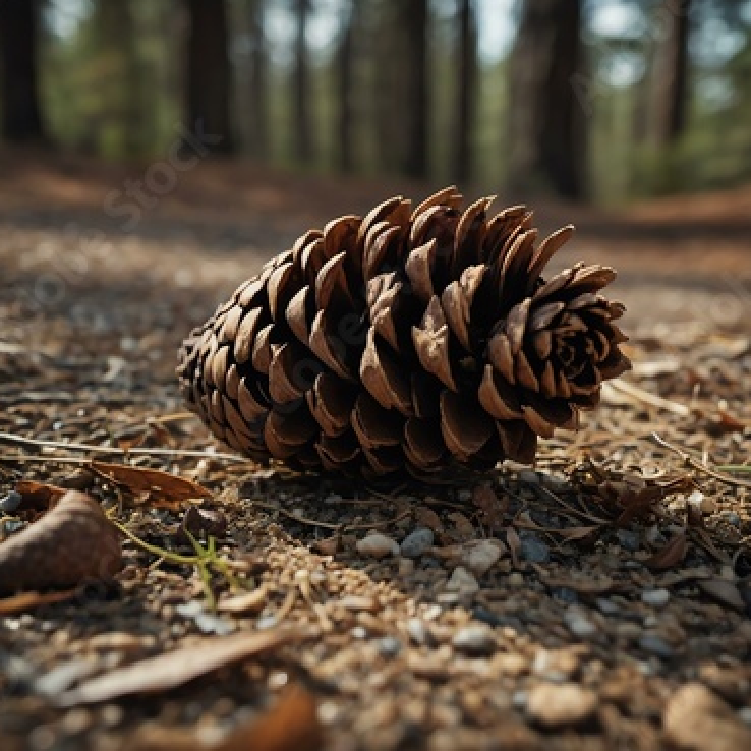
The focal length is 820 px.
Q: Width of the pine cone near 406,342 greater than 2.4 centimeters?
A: yes
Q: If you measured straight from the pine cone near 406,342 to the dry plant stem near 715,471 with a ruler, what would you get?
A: about 7.1 centimeters
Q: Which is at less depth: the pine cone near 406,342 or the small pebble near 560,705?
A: the small pebble
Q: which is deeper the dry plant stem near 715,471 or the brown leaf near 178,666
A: the dry plant stem
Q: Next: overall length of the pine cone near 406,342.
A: about 7.5 centimeters
